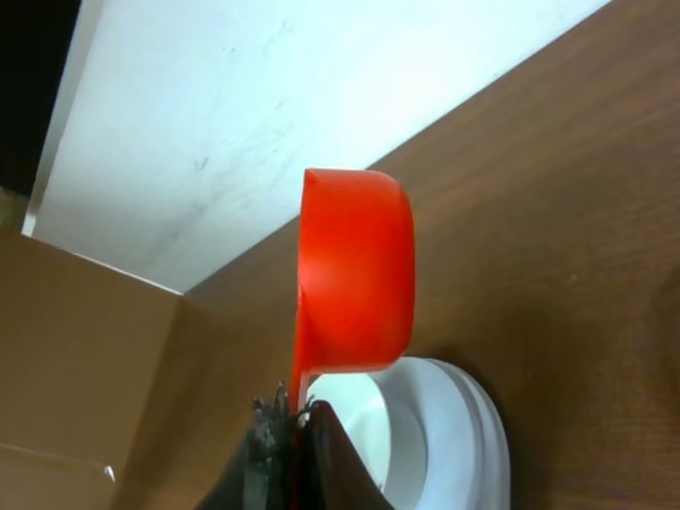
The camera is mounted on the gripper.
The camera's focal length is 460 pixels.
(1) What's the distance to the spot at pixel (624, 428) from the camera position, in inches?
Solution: 10.5 in
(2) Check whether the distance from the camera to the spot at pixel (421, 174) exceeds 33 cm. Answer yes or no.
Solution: yes
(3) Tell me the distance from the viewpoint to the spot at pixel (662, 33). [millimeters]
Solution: 354 mm
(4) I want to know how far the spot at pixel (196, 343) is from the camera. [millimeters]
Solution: 884 mm
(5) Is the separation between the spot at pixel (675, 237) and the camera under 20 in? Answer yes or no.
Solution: yes
